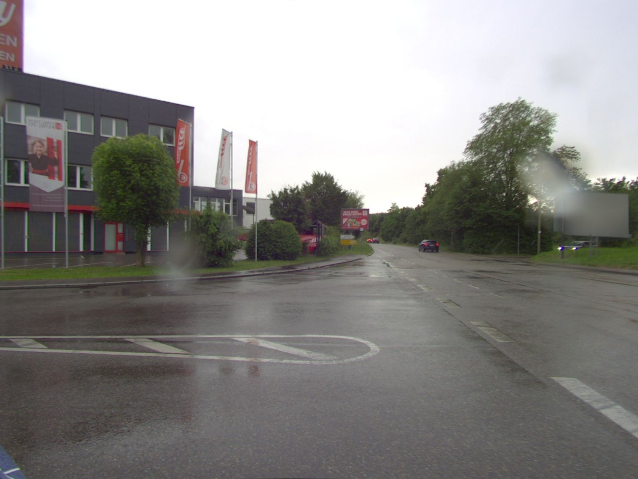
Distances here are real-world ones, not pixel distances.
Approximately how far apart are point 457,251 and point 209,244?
1524 inches

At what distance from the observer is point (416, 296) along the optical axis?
1074cm

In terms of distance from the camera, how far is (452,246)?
2072 inches

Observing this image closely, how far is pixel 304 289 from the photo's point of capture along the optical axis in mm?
12166

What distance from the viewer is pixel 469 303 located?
30.4ft

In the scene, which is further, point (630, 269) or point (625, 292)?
point (630, 269)

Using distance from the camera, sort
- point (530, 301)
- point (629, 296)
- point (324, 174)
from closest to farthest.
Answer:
point (530, 301) < point (629, 296) < point (324, 174)

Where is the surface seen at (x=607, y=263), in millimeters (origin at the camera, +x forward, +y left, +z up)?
(22575, -15612, -1276)

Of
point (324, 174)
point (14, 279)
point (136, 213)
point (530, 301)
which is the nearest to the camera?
point (530, 301)

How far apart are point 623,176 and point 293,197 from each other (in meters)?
26.8

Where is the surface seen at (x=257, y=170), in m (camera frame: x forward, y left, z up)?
(23.39, 3.67, 3.96)

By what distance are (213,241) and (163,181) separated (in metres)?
3.76

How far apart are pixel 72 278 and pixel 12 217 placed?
651 inches

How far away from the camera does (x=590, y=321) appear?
719 cm

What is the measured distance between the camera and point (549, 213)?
40.4 m

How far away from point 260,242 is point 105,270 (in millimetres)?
9387

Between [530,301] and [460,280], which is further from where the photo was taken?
[460,280]

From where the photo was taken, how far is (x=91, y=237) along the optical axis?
28.7 meters

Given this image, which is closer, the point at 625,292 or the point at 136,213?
the point at 625,292

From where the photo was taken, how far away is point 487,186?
4235cm

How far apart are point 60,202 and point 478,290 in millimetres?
17481

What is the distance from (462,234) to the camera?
47060 mm

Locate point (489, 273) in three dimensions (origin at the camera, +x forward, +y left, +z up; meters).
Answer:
(19.06, -7.89, -1.52)
